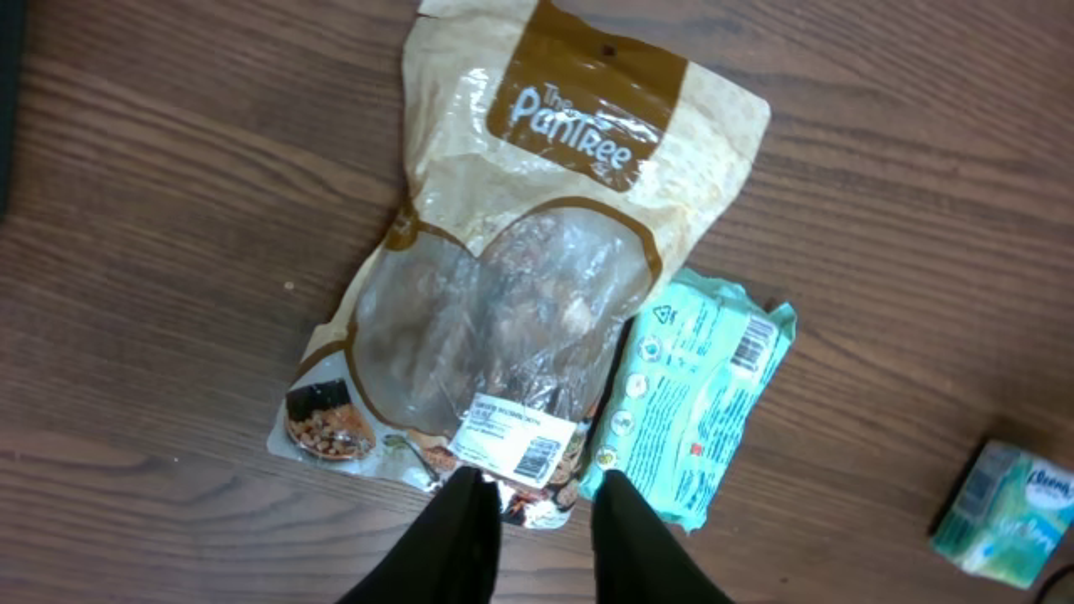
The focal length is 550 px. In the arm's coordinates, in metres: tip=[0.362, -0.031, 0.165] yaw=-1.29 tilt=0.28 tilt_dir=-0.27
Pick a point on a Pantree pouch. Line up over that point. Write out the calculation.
Pantree pouch: pixel (583, 140)
Where the gripper would land: (488, 314)
Offset right in the picture ≈ 0.040 m
Offset up in the picture ≈ 0.071 m
Picture right, in the arm's axes = (cos(yaw), sin(yaw)) = (cos(-1.29), sin(-1.29)) = (0.277, -0.961)
Picture up, in the arm's axes = (-sin(yaw), cos(yaw)) = (0.961, 0.277)
Move = offset right * picture right + offset up * picture up = 0.040 * (0.277, -0.961) + 0.071 * (0.961, 0.277) = (0.079, -0.019) m
New position = tip + move = (0.362, -0.031) + (0.079, -0.019) = (0.441, -0.050) m
Length of the move = sqrt(0.079^2 + (-0.019)^2) = 0.081 m
Lined up before moving (within 0.02 m)? 0.081 >= 0.02, so no
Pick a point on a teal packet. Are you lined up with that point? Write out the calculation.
Teal packet: pixel (1001, 529)
Where the gripper would land: (488, 314)
Offset right in the picture ≈ 0.289 m
Offset up in the picture ≈ -0.136 m
Picture right, in the arm's axes = (cos(yaw), sin(yaw)) = (cos(-1.29), sin(-1.29)) = (0.277, -0.961)
Picture up, in the arm's axes = (-sin(yaw), cos(yaw)) = (0.961, 0.277)
Move = offset right * picture right + offset up * picture up = 0.289 * (0.277, -0.961) + (-0.136) * (0.961, 0.277) = (-0.051, -0.315) m
New position = tip + move = (0.362, -0.031) + (-0.051, -0.315) = (0.311, -0.346) m
Length of the move = sqrt((-0.051)^2 + (-0.315)^2) = 0.319 m
Lined up (within 0.02 m)? 0.319 >= 0.02, so no
